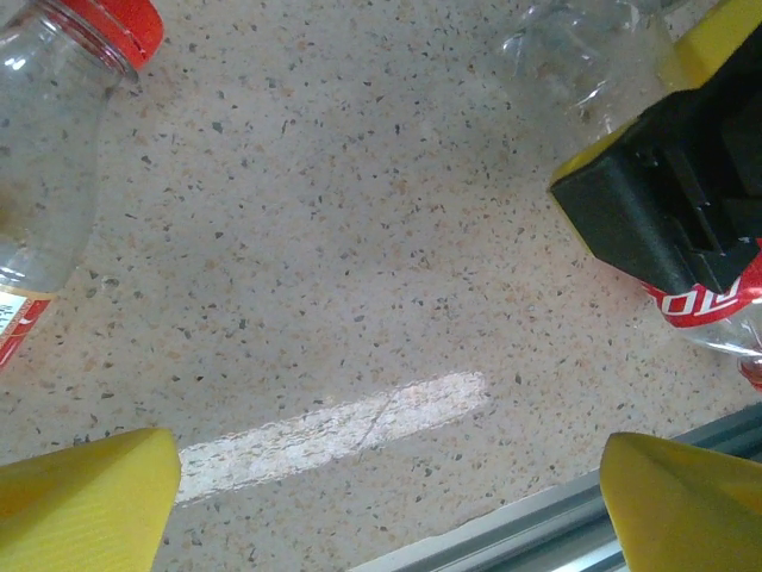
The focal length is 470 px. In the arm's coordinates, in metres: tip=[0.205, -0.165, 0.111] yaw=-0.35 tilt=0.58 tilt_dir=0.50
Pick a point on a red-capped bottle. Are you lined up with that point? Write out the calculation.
Red-capped bottle: pixel (48, 131)
Going straight down, the gripper lands at: (288, 359)
Offset right in the picture ~ -0.080 m
Offset up in the picture ~ 0.083 m
Picture right, in the arm's axes = (cos(yaw), sin(yaw)) = (cos(-0.35), sin(-0.35)) = (0.939, -0.343)
Picture up, in the arm's axes = (-sin(yaw), cos(yaw)) = (0.343, 0.939)
Move = offset right * picture right + offset up * picture up = -0.080 * (0.939, -0.343) + 0.083 * (0.343, 0.939) = (-0.047, 0.105) m
New position = tip + move = (0.205, -0.165) + (-0.047, 0.105) = (0.158, -0.060) m
Length of the move = sqrt((-0.047)**2 + 0.105**2) = 0.115 m
Lined up (within 0.02 m)? 0.115 >= 0.02, so no
